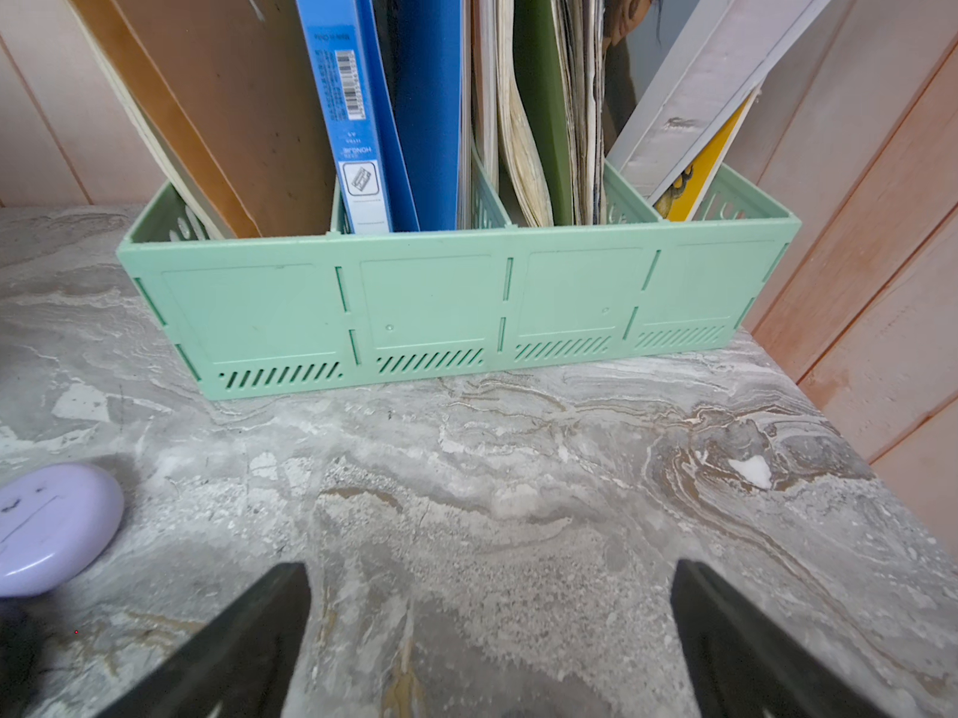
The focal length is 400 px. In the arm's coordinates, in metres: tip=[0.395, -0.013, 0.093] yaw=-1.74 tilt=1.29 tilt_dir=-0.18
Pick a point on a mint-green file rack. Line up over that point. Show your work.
Mint-green file rack: pixel (457, 311)
Spot straight below the gripper: (484, 670)
Error right in the image ≈ -0.019 m
Error up in the image ≈ 0.131 m
Image right, in the arm's axes = (cos(yaw), sin(yaw)) = (cos(-1.74), sin(-1.74)) = (-0.168, -0.986)
Image up, in the arm's axes = (-sin(yaw), cos(yaw)) = (0.986, -0.168)
Move = error right · image right + error up · image up = -0.019 · (-0.168, -0.986) + 0.131 · (0.986, -0.168) = (0.132, -0.003) m
New position = tip + move = (0.395, -0.013) + (0.132, -0.003) = (0.527, -0.016) m
Length of the move = √(0.132² + (-0.003)²) = 0.132 m
Lined up already (within 0.02 m)? 0.132 ≥ 0.02, so no
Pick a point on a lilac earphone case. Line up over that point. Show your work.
Lilac earphone case: pixel (34, 529)
Spot straight below the gripper: (484, 670)
Error right in the image ≈ -0.176 m
Error up in the image ≈ 0.034 m
Image right, in the arm's axes = (cos(yaw), sin(yaw)) = (cos(-1.74), sin(-1.74)) = (-0.168, -0.986)
Image up, in the arm's axes = (-sin(yaw), cos(yaw)) = (0.986, -0.168)
Move = error right · image right + error up · image up = -0.176 · (-0.168, -0.986) + 0.034 · (0.986, -0.168) = (0.063, 0.168) m
New position = tip + move = (0.395, -0.013) + (0.063, 0.168) = (0.458, 0.155) m
Length of the move = √(0.063² + 0.168²) = 0.179 m
Lined up already (within 0.02 m)? 0.179 ≥ 0.02, so no
